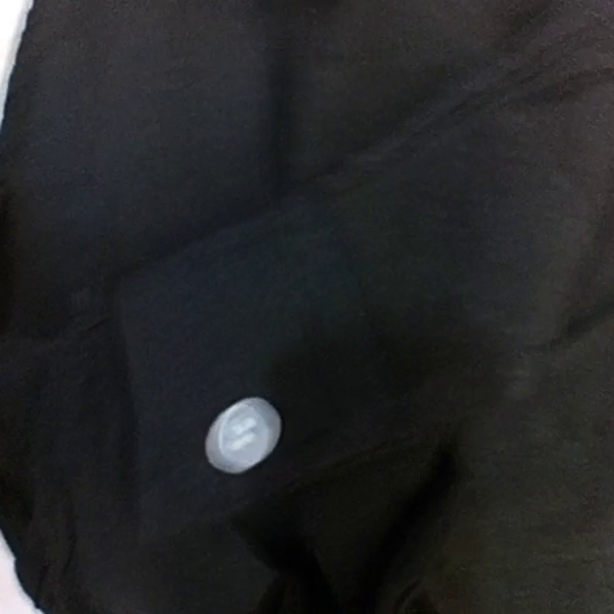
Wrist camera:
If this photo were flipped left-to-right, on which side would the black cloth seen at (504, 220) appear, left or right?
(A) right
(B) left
(B) left
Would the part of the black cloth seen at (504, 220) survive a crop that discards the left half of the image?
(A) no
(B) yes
(B) yes
